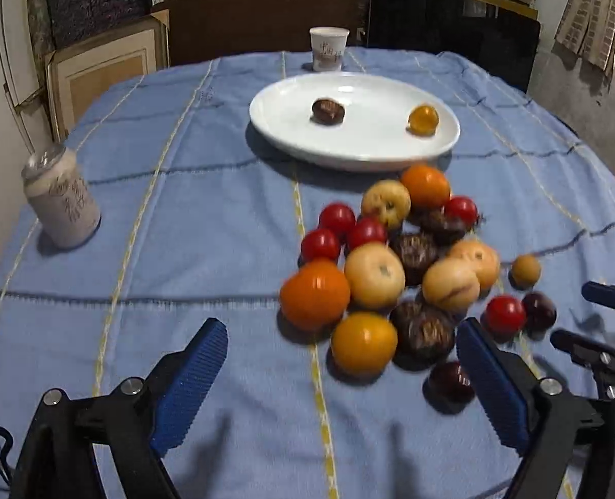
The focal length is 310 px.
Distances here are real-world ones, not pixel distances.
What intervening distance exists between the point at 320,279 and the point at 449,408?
0.118 metres

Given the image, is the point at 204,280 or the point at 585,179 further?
the point at 585,179

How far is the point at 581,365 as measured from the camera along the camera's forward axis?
136mm

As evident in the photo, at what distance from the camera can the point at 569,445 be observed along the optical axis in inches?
1.60

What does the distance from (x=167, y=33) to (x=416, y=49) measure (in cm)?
110.5

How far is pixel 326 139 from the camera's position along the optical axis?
0.347 meters

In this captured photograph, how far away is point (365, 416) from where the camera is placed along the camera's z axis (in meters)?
0.167

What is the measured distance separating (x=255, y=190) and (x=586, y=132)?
5.703ft

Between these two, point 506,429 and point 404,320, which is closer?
point 506,429

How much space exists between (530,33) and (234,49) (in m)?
1.527

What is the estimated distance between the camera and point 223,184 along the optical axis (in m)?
0.306

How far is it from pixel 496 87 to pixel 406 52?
25.8 cm

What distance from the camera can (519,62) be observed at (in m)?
1.190

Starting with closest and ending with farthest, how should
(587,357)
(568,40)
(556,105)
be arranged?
1. (587,357)
2. (568,40)
3. (556,105)

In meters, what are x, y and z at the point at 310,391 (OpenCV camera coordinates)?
(0.000, 0.087, 0.179)

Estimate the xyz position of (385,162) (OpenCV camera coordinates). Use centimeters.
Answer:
(6.9, -7.9, 27.0)

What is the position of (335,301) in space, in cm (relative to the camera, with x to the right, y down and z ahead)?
(1.6, 3.1, 18.5)

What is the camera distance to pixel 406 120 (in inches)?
15.18

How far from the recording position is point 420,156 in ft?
0.899

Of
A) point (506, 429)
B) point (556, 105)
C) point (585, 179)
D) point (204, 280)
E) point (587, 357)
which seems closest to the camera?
point (506, 429)

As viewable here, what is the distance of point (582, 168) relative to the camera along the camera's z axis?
1.092 ft

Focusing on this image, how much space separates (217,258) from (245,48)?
49.24 inches
